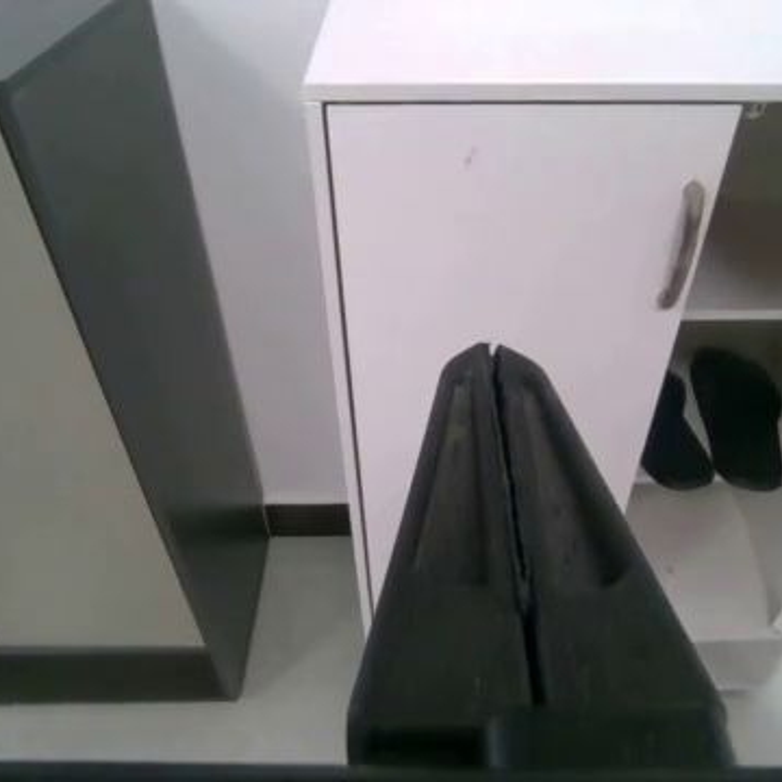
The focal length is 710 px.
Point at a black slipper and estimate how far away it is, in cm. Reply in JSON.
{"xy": [733, 387], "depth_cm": 81.2}
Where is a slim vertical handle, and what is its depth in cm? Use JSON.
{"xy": [694, 194], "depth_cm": 45.3}
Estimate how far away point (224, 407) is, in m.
0.872
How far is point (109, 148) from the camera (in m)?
0.546
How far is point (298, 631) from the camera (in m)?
1.001
